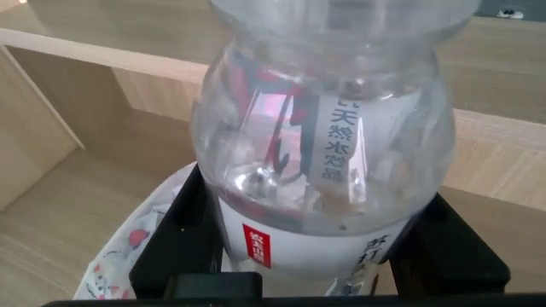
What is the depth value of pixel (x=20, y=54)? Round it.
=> 0.43 meters
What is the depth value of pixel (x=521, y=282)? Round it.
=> 0.34 meters
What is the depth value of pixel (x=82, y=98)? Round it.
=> 0.53 meters
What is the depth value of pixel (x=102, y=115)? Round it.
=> 0.58 meters
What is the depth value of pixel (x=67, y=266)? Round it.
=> 0.39 meters
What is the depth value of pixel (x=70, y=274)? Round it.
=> 0.38 meters
